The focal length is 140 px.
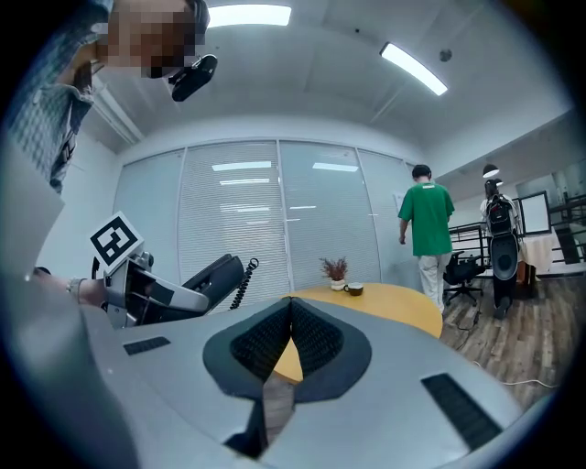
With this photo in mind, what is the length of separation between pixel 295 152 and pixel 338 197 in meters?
0.711

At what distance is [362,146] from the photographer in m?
1.673

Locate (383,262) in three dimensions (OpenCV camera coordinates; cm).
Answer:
(108.3, 37.0, 147.9)

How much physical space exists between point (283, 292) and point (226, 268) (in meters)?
1.125

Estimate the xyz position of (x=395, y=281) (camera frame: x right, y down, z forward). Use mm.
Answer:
(1304, 641, 1485)

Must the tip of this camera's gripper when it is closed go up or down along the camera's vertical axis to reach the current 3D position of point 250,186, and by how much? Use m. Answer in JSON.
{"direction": "up", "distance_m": 0.505}

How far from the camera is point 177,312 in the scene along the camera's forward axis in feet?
0.455

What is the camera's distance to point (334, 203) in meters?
1.453

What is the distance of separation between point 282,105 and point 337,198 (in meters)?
1.526

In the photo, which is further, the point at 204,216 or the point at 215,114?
the point at 215,114

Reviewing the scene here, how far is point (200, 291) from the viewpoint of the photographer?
17.8cm

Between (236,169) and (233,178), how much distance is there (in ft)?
0.329

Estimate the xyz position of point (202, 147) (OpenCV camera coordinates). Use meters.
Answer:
(-1.033, -0.968, 1.264)

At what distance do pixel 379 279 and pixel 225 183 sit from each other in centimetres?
200.4

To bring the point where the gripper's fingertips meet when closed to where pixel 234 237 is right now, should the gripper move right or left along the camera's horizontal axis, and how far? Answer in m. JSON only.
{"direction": "left", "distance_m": 0.530}

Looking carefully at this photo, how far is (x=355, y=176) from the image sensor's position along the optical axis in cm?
157.4

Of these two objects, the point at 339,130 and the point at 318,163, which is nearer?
the point at 318,163

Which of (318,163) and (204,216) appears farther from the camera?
(318,163)

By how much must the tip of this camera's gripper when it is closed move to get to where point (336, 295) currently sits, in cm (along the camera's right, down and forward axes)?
(30.7, 39.1, 78.5)

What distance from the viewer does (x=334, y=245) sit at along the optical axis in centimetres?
138.4

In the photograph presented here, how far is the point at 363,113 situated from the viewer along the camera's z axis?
1823mm

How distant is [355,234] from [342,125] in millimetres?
1592

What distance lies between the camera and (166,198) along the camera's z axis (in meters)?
1.120

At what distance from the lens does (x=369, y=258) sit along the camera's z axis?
144.7 centimetres

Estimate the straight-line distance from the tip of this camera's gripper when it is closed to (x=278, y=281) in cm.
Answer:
120.1
